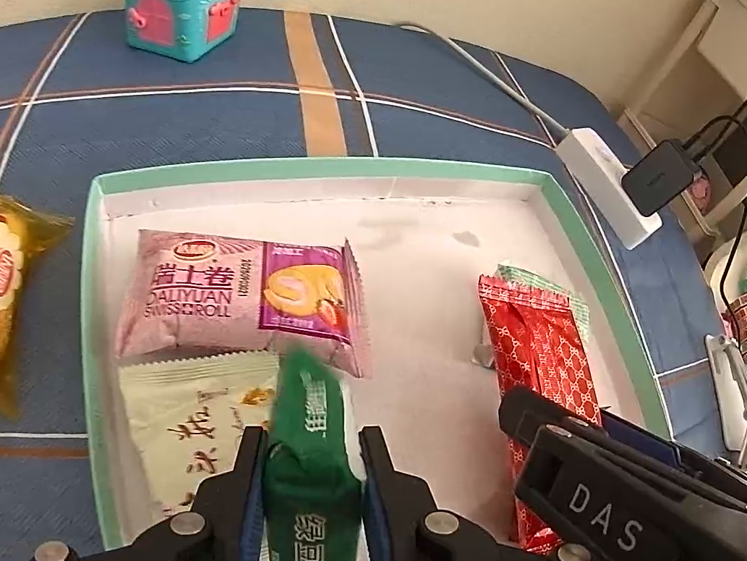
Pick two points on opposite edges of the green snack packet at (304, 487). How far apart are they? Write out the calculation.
Real size ≈ 2.1 cm
Edges: (263, 487), (361, 487)
Apparent size = 361 − 263 = 98 px
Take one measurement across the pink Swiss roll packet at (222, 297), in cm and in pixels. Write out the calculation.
Real size ≈ 10.1 cm
Edges: (126, 296), (361, 299)
Apparent size = √((361 − 126)² + (299 − 296)²) = 235 px
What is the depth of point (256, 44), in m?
0.316
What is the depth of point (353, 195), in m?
0.251
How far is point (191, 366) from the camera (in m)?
0.178
